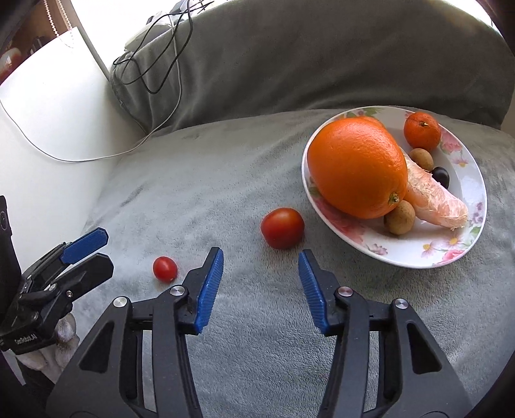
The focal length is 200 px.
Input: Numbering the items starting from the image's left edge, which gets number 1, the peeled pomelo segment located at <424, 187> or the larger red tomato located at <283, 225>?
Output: the larger red tomato
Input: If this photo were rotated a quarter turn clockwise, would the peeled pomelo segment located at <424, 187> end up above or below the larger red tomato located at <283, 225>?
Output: below
